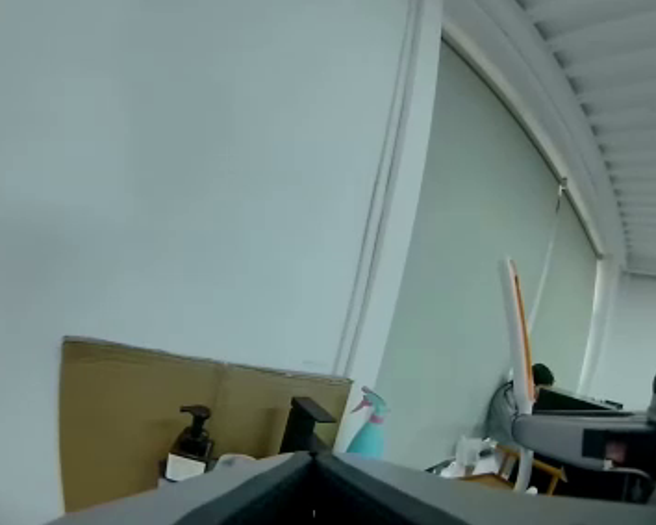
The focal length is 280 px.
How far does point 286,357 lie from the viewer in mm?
577

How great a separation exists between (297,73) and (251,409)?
758 millimetres

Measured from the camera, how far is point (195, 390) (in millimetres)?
457

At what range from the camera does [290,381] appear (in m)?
0.552

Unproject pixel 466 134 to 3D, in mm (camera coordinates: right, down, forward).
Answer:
(632, -604, 1222)

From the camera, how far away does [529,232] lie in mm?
1663

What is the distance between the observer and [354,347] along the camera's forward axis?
65.1 centimetres

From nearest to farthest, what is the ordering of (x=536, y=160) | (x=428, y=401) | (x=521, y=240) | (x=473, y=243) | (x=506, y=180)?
1. (x=428, y=401)
2. (x=473, y=243)
3. (x=506, y=180)
4. (x=521, y=240)
5. (x=536, y=160)

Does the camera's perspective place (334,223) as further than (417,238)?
No

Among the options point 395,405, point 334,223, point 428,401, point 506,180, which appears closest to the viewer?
point 334,223

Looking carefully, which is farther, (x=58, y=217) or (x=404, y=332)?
(x=404, y=332)

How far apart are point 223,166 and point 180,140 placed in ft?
0.312

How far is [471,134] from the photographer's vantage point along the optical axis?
4.091 feet

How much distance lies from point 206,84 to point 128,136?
18.8cm

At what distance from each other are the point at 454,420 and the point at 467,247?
0.896 m

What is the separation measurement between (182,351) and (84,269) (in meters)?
0.232

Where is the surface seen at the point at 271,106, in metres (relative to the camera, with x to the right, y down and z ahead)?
(-0.116, -0.341, 0.580)

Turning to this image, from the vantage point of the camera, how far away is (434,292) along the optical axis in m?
1.091

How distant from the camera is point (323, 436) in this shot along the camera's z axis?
580 millimetres

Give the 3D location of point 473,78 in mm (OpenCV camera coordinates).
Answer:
(749, -971, 1298)

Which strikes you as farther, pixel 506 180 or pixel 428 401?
pixel 506 180

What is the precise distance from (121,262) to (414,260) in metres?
0.896

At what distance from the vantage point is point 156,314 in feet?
1.466
